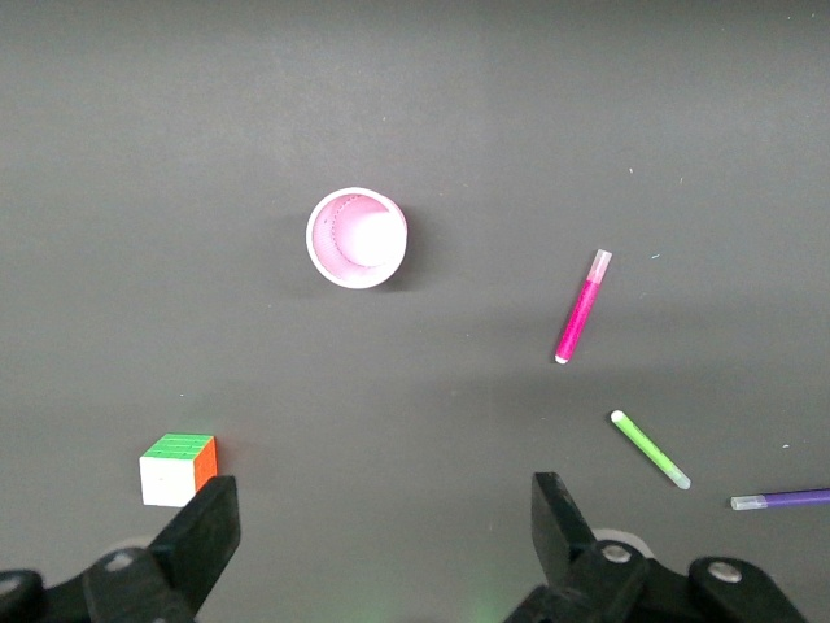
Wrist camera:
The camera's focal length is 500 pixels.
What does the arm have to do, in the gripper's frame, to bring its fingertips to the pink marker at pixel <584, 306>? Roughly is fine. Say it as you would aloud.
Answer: Right nineteen centimetres, up four centimetres and forward thirty-nine centimetres
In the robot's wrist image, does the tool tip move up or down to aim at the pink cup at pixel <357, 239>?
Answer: Up
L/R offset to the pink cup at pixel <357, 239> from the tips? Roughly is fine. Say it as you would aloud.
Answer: Left six centimetres
